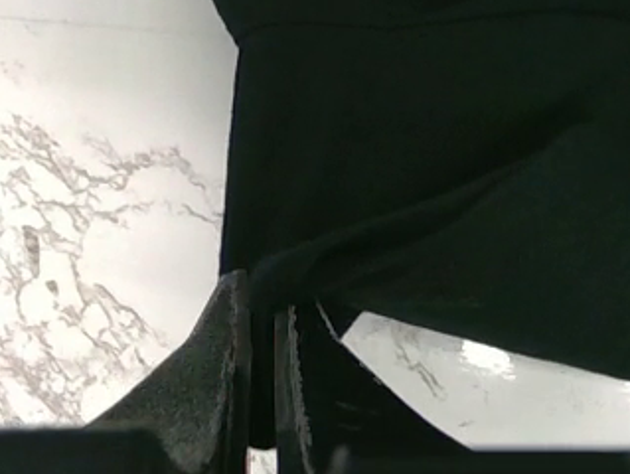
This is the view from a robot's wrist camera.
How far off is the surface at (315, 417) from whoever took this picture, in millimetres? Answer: The depth of the surface at (315, 417) is 81 mm.
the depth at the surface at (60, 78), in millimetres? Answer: From the viewpoint of this photo, the surface at (60, 78) is 367 mm away.
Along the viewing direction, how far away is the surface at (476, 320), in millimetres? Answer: Measured from the camera, the surface at (476, 320) is 263 mm away.
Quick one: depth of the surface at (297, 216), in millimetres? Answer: The distance between the lens and the surface at (297, 216) is 296 mm.
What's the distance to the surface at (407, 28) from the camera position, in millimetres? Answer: The surface at (407, 28) has a depth from the camera of 290 mm.
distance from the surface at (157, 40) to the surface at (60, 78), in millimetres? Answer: The distance of the surface at (157, 40) from the surface at (60, 78) is about 55 mm.
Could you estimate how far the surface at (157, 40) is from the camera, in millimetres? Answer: The depth of the surface at (157, 40) is 351 mm.
